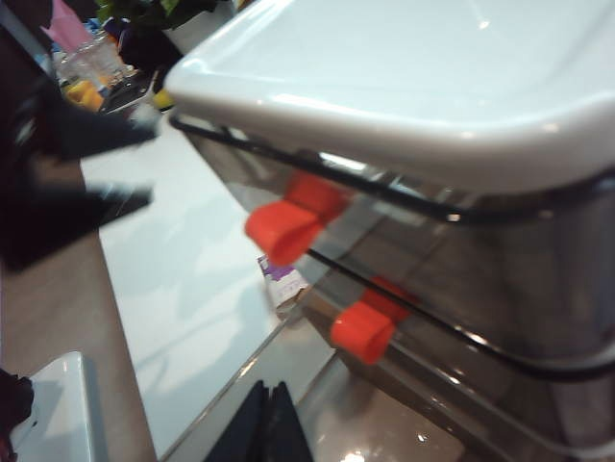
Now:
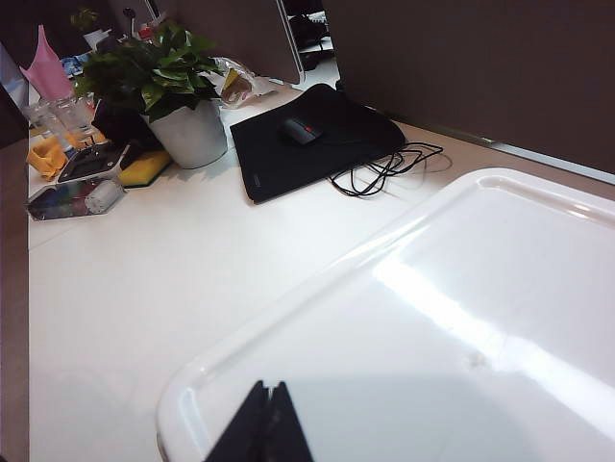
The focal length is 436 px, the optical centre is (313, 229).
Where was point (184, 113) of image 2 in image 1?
[203, 19]
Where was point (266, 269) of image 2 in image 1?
hidden
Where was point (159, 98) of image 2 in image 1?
[178, 2]
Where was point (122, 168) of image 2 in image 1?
[155, 92]
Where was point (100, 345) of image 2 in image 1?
[165, 229]
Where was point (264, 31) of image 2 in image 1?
out of view
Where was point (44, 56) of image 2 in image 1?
[61, 12]
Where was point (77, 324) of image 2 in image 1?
[141, 220]
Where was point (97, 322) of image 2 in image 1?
[159, 214]
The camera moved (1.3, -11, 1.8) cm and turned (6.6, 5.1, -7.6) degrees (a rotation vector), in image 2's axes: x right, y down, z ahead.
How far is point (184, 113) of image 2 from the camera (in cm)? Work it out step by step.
Same point in image 1: (203, 19)
Lens distortion: small
Corrected for the turn = (203, 19) rotated by (-6.6, -5.1, 7.6) degrees = (192, 59)
Shift in y = 59 − 113 = -54 px
Pixels from centre = 59 − 229 = -170 px
Depth = (focal length × move down − pixels from centre × move ahead) ÷ shift = (436 × (-11) − (-170) × 1.8) ÷ (-54) = (-4796 − (-306)) ÷ (-54) = -4490 ÷ (-54) = 83.1 cm
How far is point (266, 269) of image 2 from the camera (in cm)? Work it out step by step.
Same point in image 1: hidden, so can't triangulate
Depth ≈ 58.6 cm
